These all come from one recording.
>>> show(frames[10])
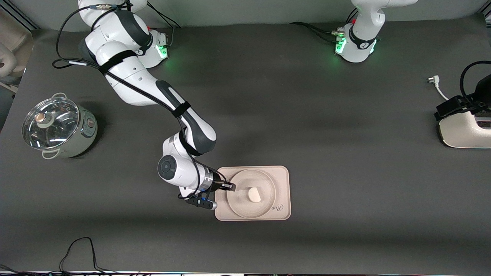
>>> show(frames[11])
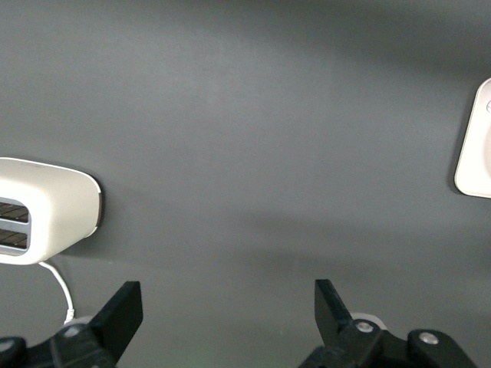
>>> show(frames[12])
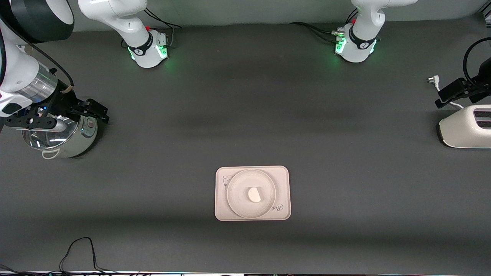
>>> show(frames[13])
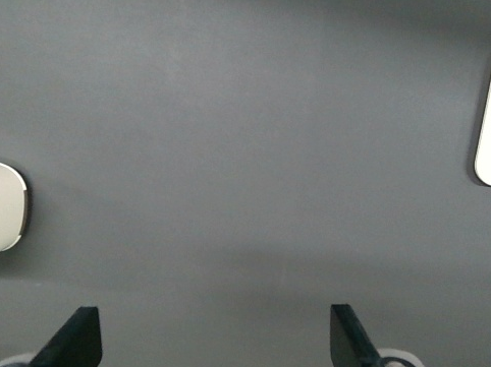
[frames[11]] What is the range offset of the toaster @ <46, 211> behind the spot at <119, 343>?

306 mm.

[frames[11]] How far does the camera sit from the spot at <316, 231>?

595 mm.

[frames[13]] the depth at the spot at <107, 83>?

579 mm.

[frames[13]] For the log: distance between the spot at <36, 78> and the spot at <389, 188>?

558 mm.

